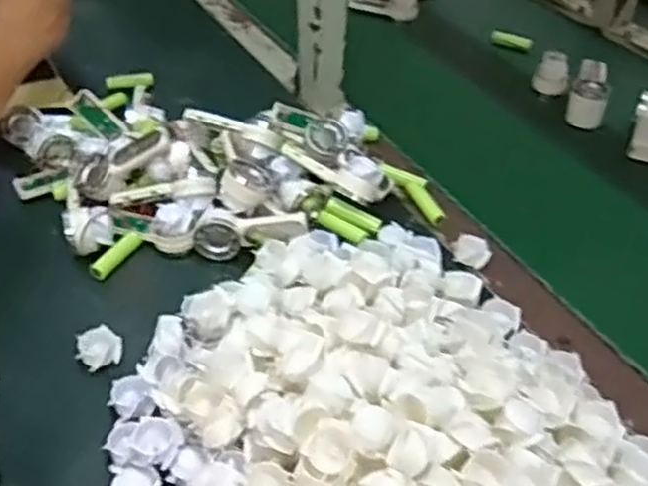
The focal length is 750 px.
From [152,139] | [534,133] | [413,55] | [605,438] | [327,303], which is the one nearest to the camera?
[605,438]

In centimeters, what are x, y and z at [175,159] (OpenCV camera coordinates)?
(-13.4, -7.5, 68.8)

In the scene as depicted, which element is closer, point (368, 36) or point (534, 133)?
point (534, 133)

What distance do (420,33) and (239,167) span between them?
1.536ft

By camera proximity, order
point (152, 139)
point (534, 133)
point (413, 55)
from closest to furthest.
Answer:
point (152, 139)
point (534, 133)
point (413, 55)

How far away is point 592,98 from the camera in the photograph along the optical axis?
2.604 ft

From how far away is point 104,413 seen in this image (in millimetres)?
520

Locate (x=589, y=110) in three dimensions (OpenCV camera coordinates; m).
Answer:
(0.287, -0.143, 0.800)

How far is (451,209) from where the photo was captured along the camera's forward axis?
2.276 feet

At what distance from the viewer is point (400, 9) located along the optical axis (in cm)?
100.4

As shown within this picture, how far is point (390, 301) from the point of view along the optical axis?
0.524 m

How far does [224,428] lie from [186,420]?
3.2 cm

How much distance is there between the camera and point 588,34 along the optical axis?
0.996 meters

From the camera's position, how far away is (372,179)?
64.7 centimetres

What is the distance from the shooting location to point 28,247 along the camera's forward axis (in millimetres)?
673

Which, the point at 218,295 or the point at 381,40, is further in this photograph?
the point at 381,40

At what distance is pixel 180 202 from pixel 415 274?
0.213 meters

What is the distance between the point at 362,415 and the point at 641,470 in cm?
17.3

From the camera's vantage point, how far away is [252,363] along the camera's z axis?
48.4 centimetres

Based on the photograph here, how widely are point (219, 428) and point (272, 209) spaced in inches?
9.18

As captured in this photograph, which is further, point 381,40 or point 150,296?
point 381,40

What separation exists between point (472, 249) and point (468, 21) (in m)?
0.488

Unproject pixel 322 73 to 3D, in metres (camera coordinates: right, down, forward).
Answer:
(-0.002, -0.178, 0.790)
